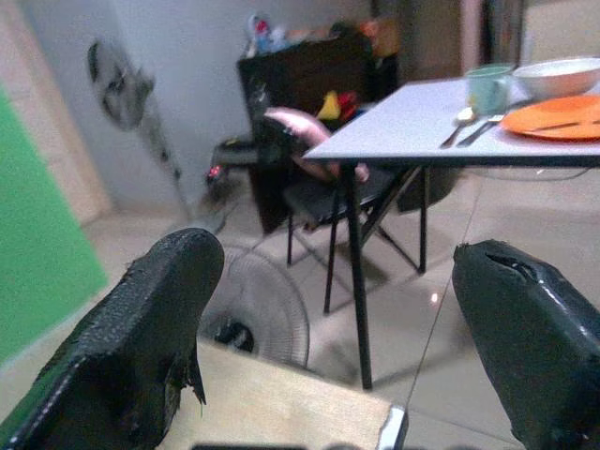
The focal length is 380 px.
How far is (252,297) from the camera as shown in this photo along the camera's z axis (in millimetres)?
891

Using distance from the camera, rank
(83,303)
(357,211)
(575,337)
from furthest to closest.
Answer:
1. (357,211)
2. (83,303)
3. (575,337)

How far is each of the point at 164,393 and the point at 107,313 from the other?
1.9cm

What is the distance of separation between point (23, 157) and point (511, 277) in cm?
42.9

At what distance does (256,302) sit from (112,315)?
33.43 inches

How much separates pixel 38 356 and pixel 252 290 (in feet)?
1.79

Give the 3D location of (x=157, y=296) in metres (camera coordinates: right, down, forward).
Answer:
(-0.026, 0.013, 0.067)

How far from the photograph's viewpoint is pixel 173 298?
7.2 cm

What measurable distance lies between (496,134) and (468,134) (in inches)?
1.70

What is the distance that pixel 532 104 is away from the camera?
2.317 feet

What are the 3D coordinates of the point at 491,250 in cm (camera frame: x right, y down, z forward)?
(4.3, 0.6, 8.7)

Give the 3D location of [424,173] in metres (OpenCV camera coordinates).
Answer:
(0.372, -0.160, 1.175)

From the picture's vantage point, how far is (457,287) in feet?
0.33

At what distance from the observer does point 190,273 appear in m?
0.08

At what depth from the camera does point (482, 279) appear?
0.283ft

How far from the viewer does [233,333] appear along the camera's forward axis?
0.82m

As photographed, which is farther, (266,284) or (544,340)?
(266,284)

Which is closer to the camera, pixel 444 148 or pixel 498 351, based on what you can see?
pixel 498 351

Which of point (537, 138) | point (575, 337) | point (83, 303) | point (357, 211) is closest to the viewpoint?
point (575, 337)

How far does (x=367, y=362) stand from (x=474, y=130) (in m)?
0.62

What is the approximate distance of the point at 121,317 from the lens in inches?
2.44

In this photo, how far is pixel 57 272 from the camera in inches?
15.61
